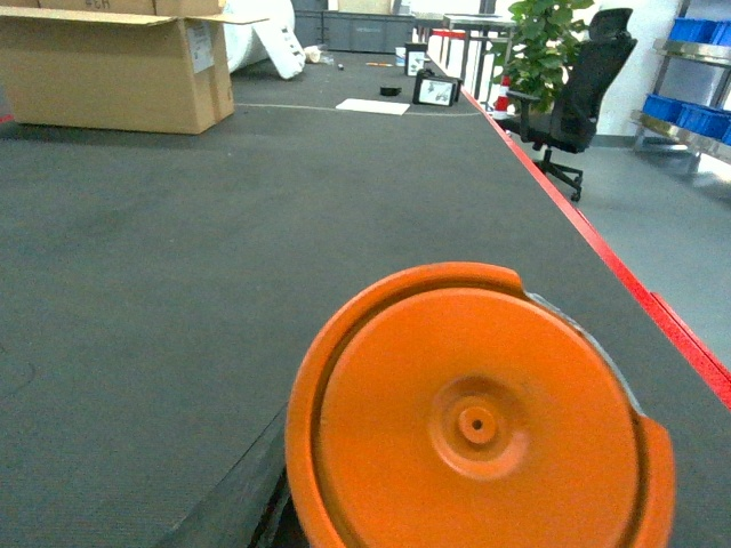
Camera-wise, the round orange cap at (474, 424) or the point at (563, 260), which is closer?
It looks like the round orange cap at (474, 424) is nearer.
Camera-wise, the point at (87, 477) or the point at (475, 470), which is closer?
It looks like the point at (475, 470) is nearer.
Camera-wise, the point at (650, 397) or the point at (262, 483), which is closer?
It looks like the point at (262, 483) is nearer.
